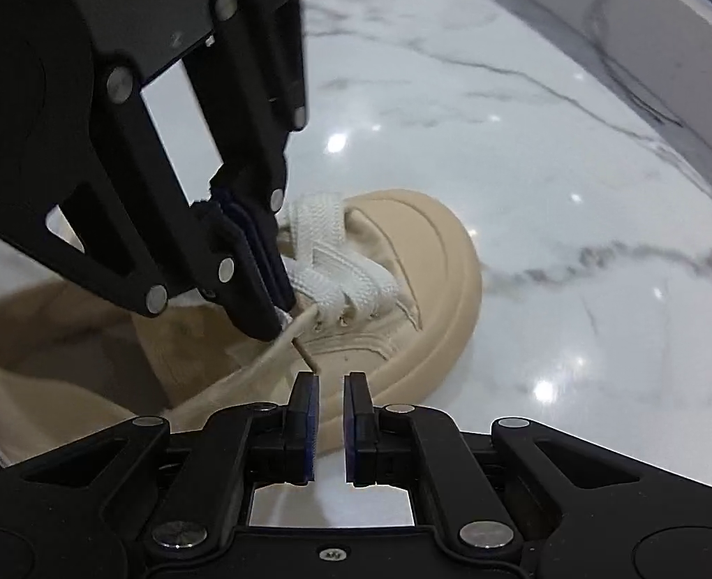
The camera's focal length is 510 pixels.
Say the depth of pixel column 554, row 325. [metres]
0.303 metres
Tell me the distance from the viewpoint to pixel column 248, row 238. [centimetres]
15.3 centimetres
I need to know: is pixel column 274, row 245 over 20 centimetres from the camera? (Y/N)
N
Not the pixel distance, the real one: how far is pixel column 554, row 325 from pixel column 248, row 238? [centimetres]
21.7 centimetres
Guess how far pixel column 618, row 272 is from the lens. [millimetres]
336 millimetres
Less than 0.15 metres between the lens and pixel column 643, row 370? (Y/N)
N
